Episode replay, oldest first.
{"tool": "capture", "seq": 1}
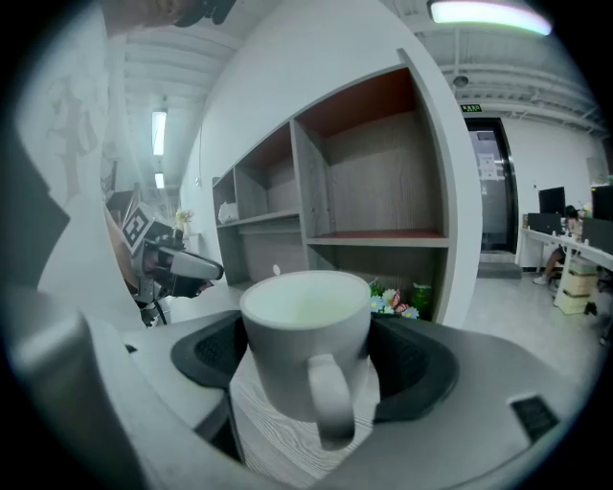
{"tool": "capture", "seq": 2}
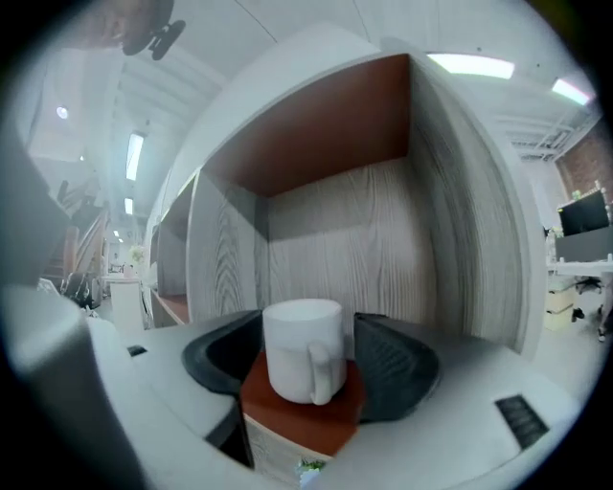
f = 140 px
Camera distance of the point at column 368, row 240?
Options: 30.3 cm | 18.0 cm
18.0 cm

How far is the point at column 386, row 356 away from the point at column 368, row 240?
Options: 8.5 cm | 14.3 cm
14.3 cm

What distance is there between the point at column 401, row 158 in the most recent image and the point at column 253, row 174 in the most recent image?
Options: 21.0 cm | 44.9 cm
21.0 cm

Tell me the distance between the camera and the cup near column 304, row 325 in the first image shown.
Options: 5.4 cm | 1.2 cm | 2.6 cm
5.4 cm

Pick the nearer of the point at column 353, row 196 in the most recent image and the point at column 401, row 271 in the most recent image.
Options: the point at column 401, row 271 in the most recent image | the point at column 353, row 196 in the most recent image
the point at column 401, row 271 in the most recent image

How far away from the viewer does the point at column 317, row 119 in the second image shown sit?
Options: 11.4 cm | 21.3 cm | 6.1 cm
11.4 cm

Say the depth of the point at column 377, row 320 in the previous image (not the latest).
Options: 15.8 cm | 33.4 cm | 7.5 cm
7.5 cm

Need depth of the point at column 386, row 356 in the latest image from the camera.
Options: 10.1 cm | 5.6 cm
5.6 cm

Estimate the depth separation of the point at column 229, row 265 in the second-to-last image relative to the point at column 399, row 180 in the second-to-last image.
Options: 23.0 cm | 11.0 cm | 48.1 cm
48.1 cm

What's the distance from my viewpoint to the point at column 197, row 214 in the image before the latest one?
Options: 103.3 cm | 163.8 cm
163.8 cm

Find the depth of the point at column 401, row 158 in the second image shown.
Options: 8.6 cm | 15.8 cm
15.8 cm

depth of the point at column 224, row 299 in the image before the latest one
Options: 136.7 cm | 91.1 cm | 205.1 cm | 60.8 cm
60.8 cm

